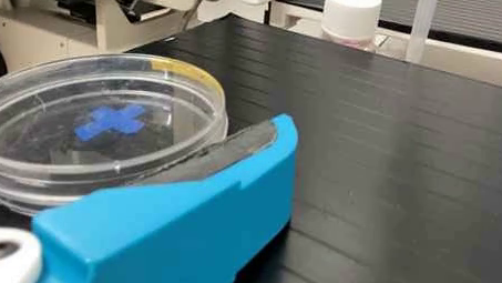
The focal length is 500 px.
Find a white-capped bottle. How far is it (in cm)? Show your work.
Pixel: (352, 13)
Edge pixels: (323, 11), (378, 21)
Size in pixels = sqrt((378 - 323)**2 + (21 - 11)**2) = 56 px
Physical size ~ 4.1 cm
Distance = focal length * physical size / size in pixels = 500 * 4.1 / 56 = 36.6 cm
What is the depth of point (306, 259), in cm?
16.9
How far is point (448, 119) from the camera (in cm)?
26.8
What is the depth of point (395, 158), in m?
0.230
